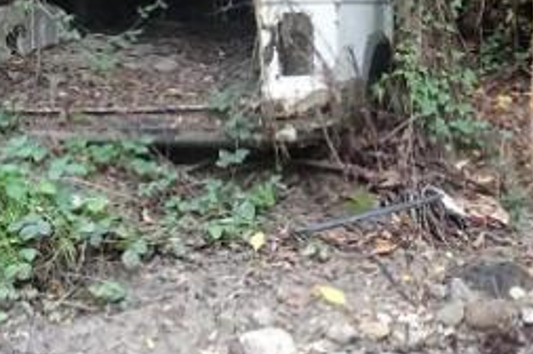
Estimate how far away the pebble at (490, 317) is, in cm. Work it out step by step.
Edge pixels: (463, 315), (518, 315)
Actual size: about 19.2 cm
Size in the image = 518 - 463 = 55 px
Focal length: about 1070 px
Depth = focal length * actual size / size in the image = 1070 * 19.2 / 55 = 373.5 cm
